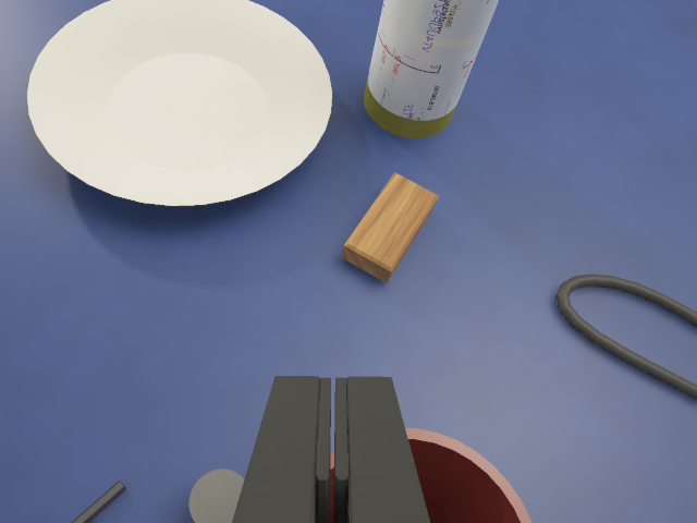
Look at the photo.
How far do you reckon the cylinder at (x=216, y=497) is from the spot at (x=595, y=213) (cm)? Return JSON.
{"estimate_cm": 24.6}
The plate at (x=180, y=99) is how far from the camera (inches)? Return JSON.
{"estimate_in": 12.9}
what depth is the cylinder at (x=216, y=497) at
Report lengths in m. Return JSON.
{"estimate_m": 0.215}
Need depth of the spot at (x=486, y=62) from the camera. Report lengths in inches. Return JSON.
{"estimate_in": 15.0}
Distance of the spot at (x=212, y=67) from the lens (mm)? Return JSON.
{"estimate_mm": 342}
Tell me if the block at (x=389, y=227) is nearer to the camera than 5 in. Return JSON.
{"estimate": false}
